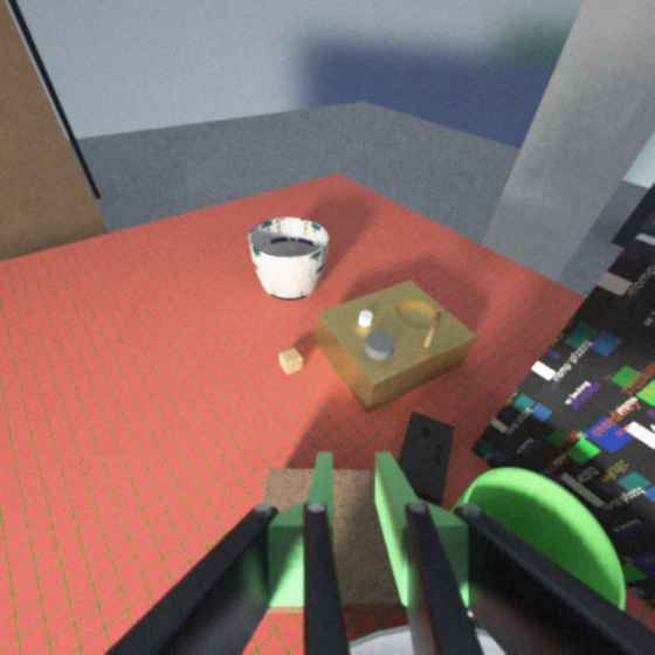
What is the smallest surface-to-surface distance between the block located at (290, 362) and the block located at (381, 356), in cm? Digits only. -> 3.0
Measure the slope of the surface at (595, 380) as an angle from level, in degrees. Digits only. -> 90
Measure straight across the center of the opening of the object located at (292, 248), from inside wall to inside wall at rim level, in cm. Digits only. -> 9.3
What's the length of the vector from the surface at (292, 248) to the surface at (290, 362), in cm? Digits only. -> 19.7
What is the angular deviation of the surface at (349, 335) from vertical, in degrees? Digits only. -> 90
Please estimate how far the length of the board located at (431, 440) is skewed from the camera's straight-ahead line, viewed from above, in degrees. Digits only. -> 20
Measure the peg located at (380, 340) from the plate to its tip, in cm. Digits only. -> 1.1
